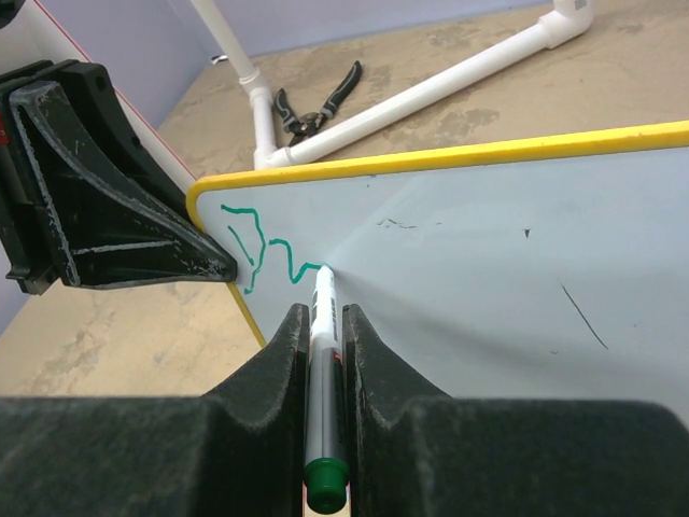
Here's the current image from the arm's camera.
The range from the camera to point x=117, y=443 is 3.3 cm.
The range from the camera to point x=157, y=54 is 83.1 cm.
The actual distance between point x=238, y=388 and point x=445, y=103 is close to 48.5 cm.
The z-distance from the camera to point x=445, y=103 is 51.7 cm.
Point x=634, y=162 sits 13.7 cm from the camera.
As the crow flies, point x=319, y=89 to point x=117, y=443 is 66.8 cm.
